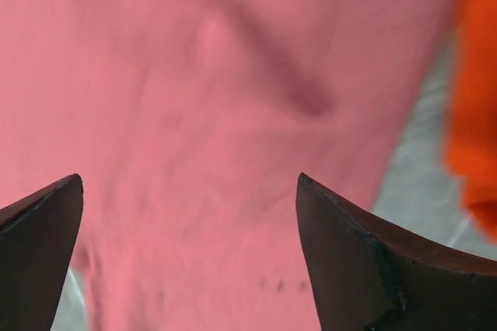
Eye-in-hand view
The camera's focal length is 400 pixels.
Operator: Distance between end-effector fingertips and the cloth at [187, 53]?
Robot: Estimated at 0.117 m.
